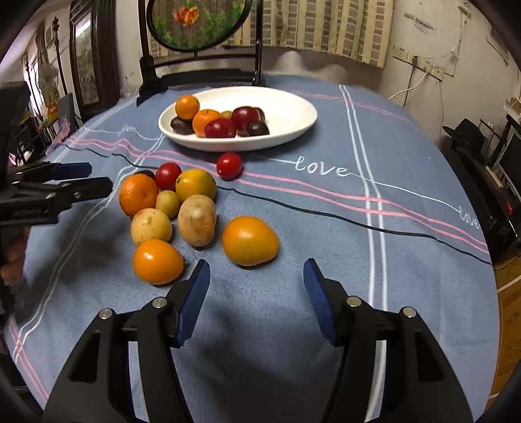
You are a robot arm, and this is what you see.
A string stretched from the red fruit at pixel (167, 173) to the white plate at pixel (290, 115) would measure 234 mm.
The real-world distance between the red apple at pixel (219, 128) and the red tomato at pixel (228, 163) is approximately 56 mm.
